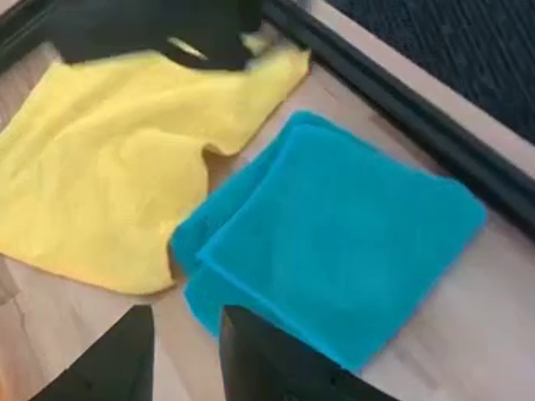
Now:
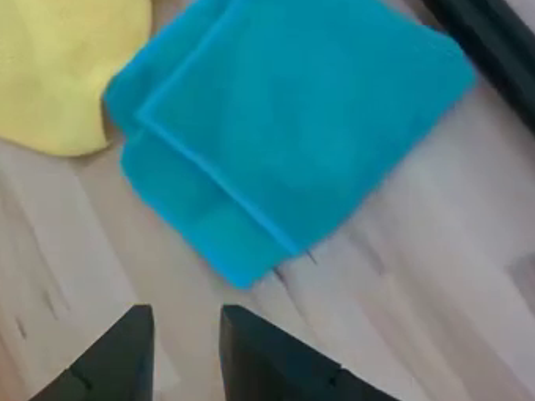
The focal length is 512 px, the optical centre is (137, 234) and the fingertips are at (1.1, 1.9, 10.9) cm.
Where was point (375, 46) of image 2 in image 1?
[394, 193]
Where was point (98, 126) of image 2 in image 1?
[164, 267]
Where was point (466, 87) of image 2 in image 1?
[480, 222]
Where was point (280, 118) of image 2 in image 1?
[321, 254]
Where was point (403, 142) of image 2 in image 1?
[433, 270]
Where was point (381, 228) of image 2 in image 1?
[427, 348]
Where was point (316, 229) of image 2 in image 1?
[365, 348]
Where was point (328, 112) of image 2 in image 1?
[362, 247]
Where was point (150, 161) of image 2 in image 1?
[210, 294]
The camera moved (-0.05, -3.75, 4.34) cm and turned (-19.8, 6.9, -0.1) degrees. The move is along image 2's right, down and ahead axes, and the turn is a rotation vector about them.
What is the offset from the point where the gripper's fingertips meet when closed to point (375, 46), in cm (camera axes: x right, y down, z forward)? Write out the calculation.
Same point in image 1: (394, 193)
Lens distortion: small
Corrected for the turn = (394, 193) rotated by (19.8, -6.9, 0.1) degrees = (340, 10)
Disparity in y = 10 - 46 = -36 px
Pixels from centre = 10 - 234 = -224 px
Depth = (focal length * move down - pixels from centre * move ahead) / disparity = (512 * (-3.75) - (-224) * 4.34) / (-36) = (-1920 - (-972.16)) / (-36) = -947.84 / (-36) = 26.3 cm
Right of the camera ~ 12.3 cm
Down from the camera ~ -9.8 cm
From the fingertips = (right, down, depth) - fingertips = (12.3, -9.8, 26.3) - (1.1, 1.9, 10.9) = (11.2, -11.7, 15.4) cm
If I closed now, would that point be between the fingertips? no
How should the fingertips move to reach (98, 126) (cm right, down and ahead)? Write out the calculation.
Same point in image 1: (164, 267)
Lens distortion: small
Corrected for the turn = (164, 267) rotated by (19.8, -6.9, 0.1) degrees = (102, 86)
Disparity in y = 86 - 126 = -40 px
Pixels from centre = 86 - 234 = -148 px
Depth = (focal length * move down - pixels from centre * move ahead) / disparity = (512 * (-3.75) - (-148) * 4.34) / (-40) = (-1920 - (-642.32)) / (-40) = -1277.68 / (-40) = 31.9 cm
Right of the camera = (x - centre x) * depth / focal length = (98 - 137) * 31.9 / 512 = -2.4 cm
Down from the camera = (y - centre y) * depth / focal length = (126 - 234) * 31.9 / 512 = -6.7 cm
From the fingertips = (right, down, depth) - fingertips = (-2.4, -6.7, 31.9) - (1.1, 1.9, 10.9) = (-3.5, -8.6, 21.0) cm
If I closed now, would that point be between the fingertips? no
